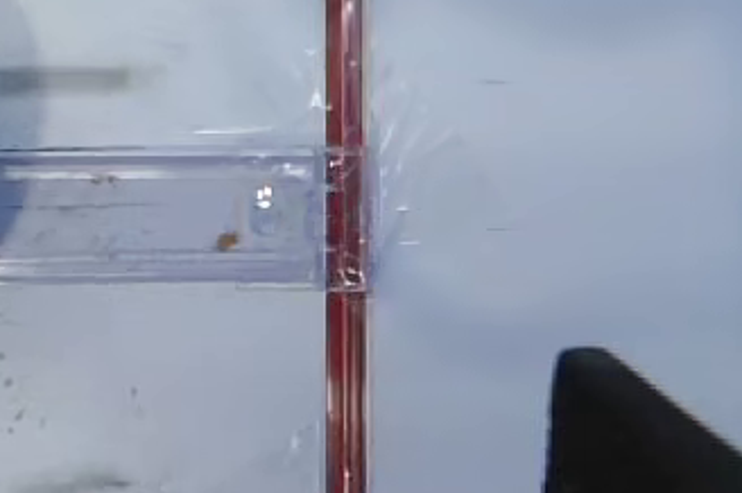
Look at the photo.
Give the up/down error between the gripper's forward axis and the red strip, measured in the wrist camera view. Tell me briefly. Answer: A correction of 116 mm down.
Relative to my gripper, is the red strip on the left or the right? Answer in a sentence. Answer: I'd say right.
What advance is still needed to bring the fingertips level with the red strip? Tell me briefly. Answer: 148 mm from the fingertips.
